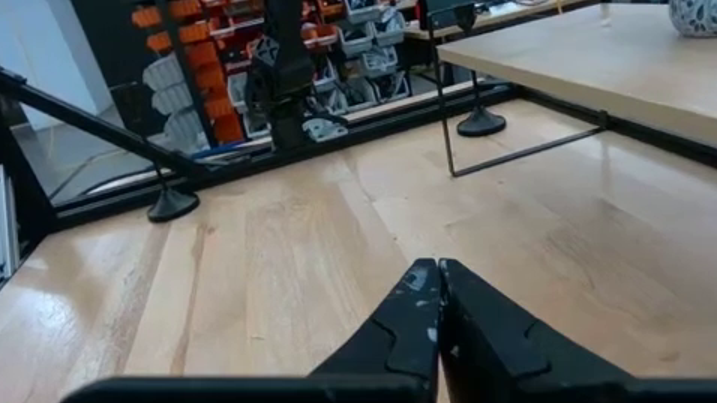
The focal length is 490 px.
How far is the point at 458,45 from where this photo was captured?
0.46 metres

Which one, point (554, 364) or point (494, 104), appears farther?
point (494, 104)

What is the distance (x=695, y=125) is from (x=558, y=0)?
2429 mm

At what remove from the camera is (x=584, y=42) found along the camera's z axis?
1.166 ft

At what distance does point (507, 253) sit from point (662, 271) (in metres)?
0.11

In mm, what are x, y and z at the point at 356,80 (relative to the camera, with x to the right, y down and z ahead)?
(-8, -589, 2347)

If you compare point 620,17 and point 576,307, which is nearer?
point 576,307

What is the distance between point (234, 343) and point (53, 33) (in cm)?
476.2

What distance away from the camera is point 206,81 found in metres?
2.57

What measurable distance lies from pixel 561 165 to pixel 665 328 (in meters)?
0.26

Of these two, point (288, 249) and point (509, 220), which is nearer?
point (509, 220)

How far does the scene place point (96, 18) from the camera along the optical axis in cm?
386.6

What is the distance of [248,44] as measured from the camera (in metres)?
2.31

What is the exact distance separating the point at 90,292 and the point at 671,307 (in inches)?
20.32

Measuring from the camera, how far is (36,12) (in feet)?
13.43

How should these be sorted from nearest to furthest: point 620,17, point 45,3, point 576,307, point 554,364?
1. point 554,364
2. point 576,307
3. point 620,17
4. point 45,3

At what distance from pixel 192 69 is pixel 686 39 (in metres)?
2.58

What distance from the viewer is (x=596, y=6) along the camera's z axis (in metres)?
0.49

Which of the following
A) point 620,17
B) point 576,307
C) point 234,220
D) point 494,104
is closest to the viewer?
point 576,307

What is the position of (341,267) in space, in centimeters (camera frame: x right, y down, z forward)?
(-1.5, 5.9, 43.5)

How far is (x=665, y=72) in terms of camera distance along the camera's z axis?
9.87 inches

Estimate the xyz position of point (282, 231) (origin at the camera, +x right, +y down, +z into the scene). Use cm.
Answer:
(-8.1, 3.2, 52.9)

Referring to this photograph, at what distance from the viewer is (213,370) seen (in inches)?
13.90
